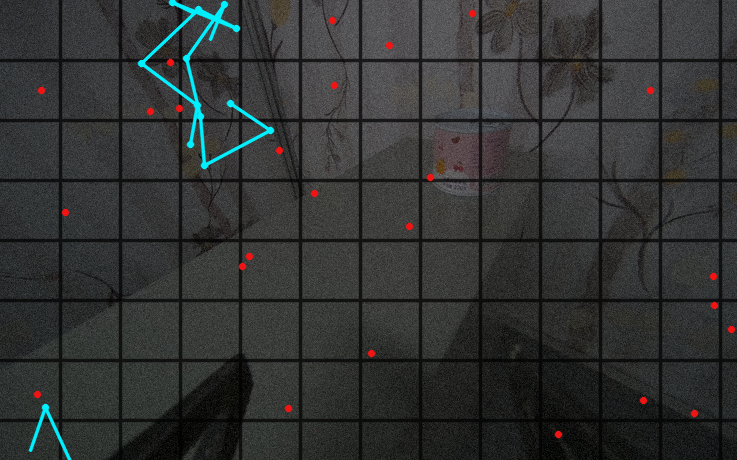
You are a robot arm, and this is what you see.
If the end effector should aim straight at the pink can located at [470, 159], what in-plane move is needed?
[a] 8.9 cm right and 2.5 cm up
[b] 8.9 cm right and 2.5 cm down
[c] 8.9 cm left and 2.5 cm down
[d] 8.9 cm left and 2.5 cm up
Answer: a
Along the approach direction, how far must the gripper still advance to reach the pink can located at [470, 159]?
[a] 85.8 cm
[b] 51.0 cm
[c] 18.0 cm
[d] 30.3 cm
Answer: c
